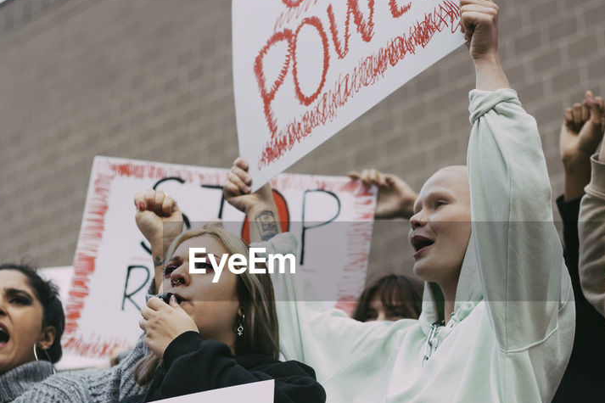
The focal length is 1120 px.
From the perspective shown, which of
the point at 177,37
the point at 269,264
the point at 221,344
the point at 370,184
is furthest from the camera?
the point at 177,37

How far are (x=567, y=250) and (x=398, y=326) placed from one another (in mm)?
516

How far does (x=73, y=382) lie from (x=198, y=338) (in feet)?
2.19

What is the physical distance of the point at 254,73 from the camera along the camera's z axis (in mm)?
2726

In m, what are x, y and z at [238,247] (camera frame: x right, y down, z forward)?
(-0.13, 0.09, 2.24)

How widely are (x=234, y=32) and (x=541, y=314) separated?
1.24 meters

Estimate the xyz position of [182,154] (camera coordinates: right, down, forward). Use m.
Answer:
(-0.63, -0.24, 5.89)

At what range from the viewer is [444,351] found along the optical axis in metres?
2.02

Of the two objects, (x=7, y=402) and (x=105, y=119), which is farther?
(x=105, y=119)

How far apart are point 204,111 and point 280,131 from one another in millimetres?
3342

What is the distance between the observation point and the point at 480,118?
1982mm

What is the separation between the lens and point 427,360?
6.76 feet

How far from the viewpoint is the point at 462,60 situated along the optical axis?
489 centimetres

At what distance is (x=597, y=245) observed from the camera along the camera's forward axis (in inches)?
89.6

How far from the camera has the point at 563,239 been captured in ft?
9.14

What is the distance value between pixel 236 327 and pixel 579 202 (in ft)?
2.98

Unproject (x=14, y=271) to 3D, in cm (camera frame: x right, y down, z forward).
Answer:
(-75, 18, 293)

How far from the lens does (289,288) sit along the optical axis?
2389 mm

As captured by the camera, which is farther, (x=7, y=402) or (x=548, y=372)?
(x=7, y=402)

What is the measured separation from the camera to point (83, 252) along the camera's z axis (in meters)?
3.28

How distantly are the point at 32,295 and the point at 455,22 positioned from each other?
1355mm

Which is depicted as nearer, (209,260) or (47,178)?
(209,260)

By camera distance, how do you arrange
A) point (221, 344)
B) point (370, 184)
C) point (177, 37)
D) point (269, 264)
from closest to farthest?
point (221, 344) → point (269, 264) → point (370, 184) → point (177, 37)
